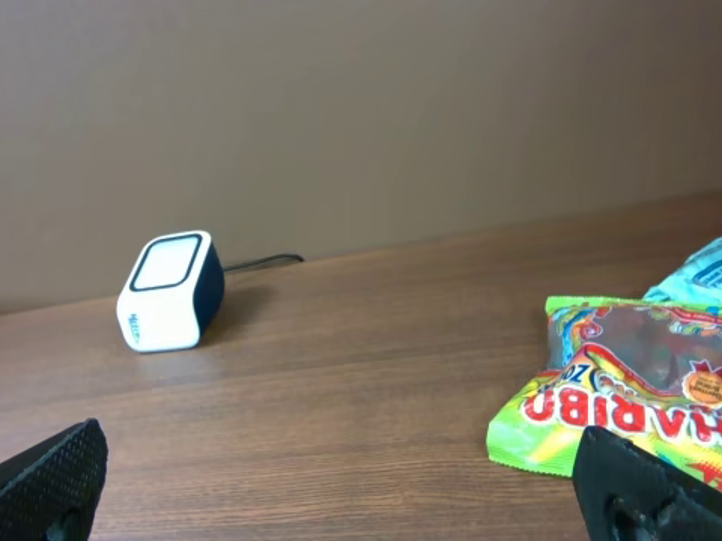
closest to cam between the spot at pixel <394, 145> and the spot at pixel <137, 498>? spot at pixel <137, 498>
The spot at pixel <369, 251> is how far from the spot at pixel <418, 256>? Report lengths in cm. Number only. 7.1
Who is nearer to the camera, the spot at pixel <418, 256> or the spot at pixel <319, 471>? spot at pixel <319, 471>
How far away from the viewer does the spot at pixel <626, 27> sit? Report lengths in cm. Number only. 52.1
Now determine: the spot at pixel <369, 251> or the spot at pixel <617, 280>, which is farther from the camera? spot at pixel <369, 251>
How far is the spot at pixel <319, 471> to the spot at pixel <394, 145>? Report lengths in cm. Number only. 38.7
